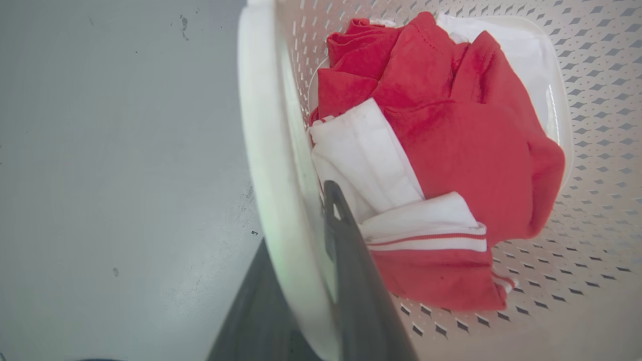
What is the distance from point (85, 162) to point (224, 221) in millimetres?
243

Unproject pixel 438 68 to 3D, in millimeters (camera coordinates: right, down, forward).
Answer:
(83, -74, 171)

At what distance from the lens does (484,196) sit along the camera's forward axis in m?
0.144

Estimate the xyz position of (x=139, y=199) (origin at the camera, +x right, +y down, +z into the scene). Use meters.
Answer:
(-0.283, 0.042, 0.379)

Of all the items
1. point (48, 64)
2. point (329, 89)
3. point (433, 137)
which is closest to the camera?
point (433, 137)

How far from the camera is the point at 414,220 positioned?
0.144 meters

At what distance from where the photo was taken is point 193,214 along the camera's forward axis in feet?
1.254

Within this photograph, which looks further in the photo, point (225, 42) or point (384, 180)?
point (225, 42)

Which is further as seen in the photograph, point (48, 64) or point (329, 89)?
point (48, 64)

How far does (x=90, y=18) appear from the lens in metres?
0.373

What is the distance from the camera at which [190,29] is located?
1.256ft

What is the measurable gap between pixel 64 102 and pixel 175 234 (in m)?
0.282

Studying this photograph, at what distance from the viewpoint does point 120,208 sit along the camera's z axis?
0.379 metres

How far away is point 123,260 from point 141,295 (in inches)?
2.44

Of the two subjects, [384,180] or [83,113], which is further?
[83,113]

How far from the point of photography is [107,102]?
0.378m

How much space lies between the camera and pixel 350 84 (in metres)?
0.176

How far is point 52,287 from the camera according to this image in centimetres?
37.7

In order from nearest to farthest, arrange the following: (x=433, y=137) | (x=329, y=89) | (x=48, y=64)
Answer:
1. (x=433, y=137)
2. (x=329, y=89)
3. (x=48, y=64)

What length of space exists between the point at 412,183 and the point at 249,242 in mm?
307

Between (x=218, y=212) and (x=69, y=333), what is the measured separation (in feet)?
1.075

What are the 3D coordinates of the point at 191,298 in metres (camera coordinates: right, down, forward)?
(-0.202, 0.197, 0.380)

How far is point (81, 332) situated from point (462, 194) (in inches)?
23.07
